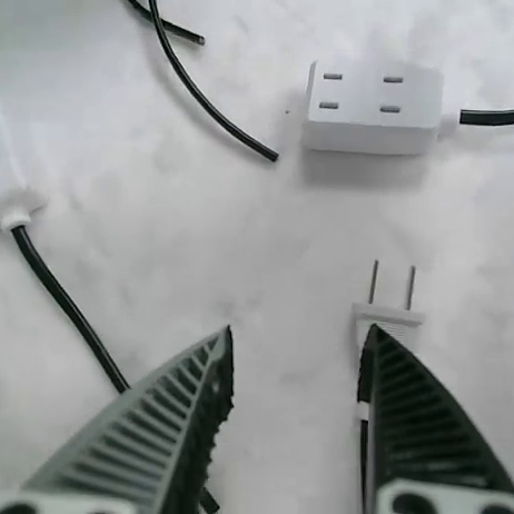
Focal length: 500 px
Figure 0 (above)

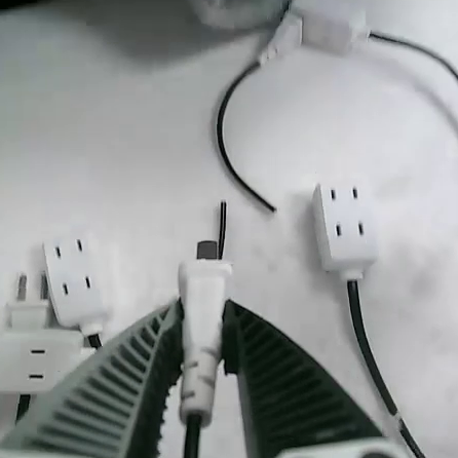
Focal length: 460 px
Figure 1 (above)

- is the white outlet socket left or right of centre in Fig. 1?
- Left
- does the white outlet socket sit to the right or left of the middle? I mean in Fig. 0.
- Right
